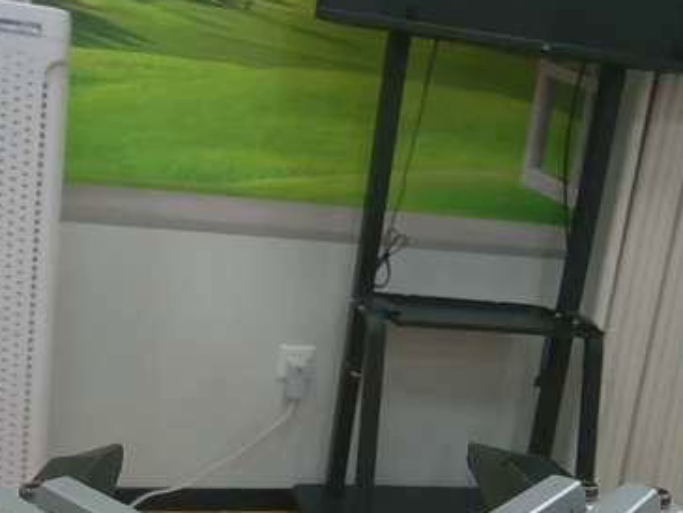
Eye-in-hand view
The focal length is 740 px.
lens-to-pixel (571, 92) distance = 1.88 m
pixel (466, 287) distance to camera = 1.89 m
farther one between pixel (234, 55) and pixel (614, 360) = pixel (614, 360)
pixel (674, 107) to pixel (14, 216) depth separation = 0.79 m
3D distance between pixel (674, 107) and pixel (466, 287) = 0.63 m
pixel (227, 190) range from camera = 1.66 m
